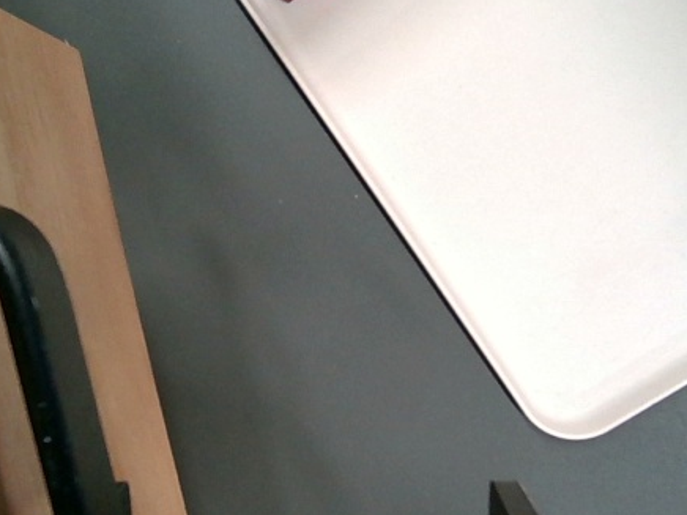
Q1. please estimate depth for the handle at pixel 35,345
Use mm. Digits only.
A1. 110

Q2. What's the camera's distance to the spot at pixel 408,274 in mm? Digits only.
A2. 373

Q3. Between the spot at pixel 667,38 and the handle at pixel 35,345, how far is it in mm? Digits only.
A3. 361

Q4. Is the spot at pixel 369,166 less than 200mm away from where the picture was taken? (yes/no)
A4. No

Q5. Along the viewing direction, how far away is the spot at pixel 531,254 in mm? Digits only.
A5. 361

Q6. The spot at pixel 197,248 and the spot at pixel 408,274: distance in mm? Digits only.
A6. 135

